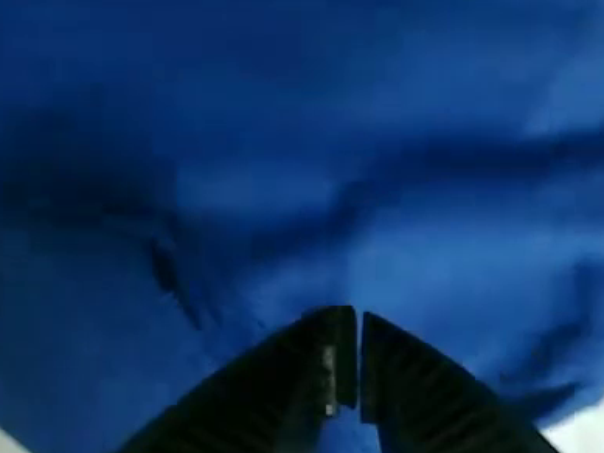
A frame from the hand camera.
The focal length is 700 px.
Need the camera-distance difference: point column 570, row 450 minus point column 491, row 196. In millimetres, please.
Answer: approx. 28 mm
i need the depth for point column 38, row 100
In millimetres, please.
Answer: approx. 171 mm
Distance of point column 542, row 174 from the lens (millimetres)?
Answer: approx. 156 mm
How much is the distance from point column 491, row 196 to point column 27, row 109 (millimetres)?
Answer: approx. 109 mm
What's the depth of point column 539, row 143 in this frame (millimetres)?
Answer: approx. 155 mm
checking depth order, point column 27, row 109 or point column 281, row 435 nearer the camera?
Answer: point column 281, row 435
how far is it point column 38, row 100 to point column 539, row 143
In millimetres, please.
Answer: approx. 116 mm
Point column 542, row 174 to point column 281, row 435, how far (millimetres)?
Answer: approx. 91 mm
